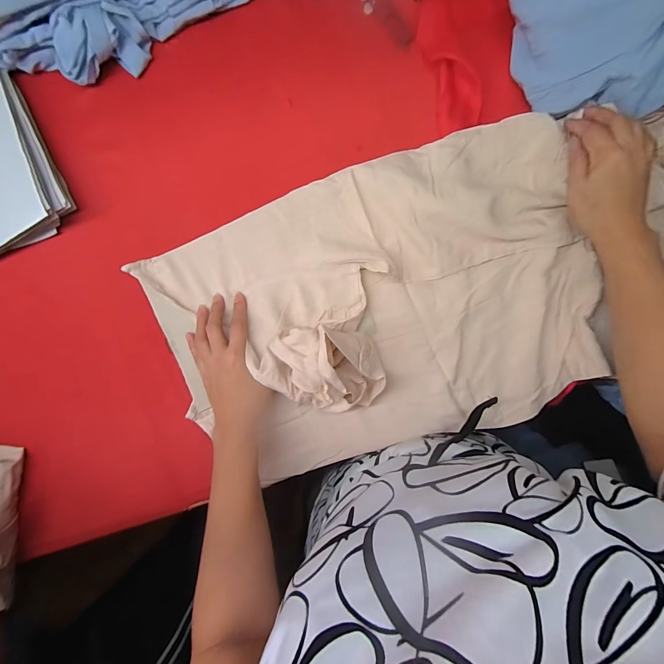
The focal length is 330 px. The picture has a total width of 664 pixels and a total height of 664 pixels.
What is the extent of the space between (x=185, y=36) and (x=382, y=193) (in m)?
0.318

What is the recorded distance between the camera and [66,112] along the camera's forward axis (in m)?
0.420

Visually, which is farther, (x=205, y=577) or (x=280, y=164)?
(x=280, y=164)

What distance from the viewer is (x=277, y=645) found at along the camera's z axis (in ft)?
0.701

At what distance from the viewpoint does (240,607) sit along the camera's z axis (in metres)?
0.307

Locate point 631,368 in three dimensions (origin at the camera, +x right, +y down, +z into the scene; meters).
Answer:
(0.291, 0.036, 0.322)

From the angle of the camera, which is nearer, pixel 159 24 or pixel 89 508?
pixel 159 24

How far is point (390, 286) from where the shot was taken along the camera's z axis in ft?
1.362

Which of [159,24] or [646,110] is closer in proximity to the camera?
[646,110]

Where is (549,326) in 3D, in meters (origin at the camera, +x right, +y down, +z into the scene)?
(0.266, -0.007, 0.407)

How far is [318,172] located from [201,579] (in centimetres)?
46.1

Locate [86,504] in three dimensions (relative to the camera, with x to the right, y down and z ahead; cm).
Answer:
(-33.4, 23.5, 45.3)

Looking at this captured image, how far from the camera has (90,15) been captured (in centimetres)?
36.8

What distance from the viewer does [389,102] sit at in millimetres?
405

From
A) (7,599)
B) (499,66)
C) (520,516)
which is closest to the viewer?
(520,516)

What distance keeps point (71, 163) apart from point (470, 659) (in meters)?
0.603

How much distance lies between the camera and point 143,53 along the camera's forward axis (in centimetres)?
40.4

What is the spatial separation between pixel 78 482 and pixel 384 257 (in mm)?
499

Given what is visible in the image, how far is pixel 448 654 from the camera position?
0.534 ft

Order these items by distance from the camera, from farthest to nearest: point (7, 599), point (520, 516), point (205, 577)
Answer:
point (7, 599), point (205, 577), point (520, 516)

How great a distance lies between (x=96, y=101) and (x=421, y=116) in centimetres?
40.7

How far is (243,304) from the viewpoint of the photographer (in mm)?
418

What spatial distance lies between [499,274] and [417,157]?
0.558 ft
